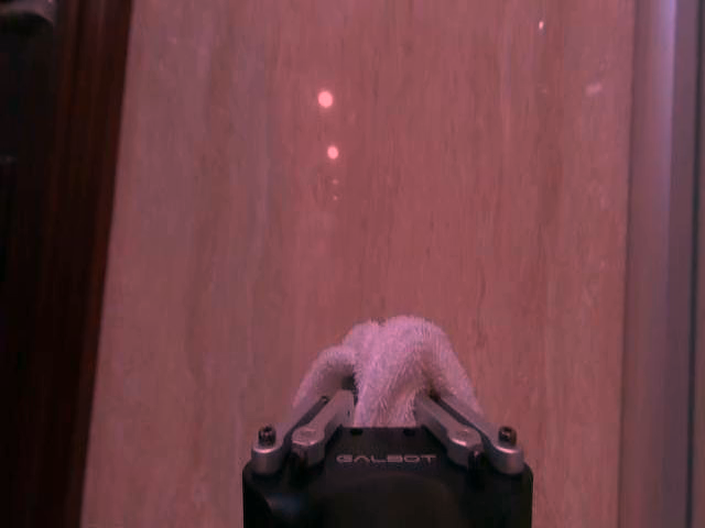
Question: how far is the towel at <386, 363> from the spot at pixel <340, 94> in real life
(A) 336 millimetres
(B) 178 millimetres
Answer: B

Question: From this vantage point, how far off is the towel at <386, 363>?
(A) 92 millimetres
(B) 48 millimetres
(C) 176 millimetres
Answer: C

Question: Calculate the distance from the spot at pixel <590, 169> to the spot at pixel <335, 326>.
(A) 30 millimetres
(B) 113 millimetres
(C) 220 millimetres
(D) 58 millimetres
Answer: C

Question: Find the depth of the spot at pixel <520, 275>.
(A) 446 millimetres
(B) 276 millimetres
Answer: B

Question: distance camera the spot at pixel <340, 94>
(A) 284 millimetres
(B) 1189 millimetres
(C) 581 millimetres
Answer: A

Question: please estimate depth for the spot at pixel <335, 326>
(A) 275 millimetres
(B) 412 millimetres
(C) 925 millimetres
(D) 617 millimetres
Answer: A

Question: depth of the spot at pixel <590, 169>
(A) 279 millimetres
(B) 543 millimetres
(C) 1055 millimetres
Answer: A

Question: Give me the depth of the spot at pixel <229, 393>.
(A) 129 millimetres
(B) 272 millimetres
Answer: B

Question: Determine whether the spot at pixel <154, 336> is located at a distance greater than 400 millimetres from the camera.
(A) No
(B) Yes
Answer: A

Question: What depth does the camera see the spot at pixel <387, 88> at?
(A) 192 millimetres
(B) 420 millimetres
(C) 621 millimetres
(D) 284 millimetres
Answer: D

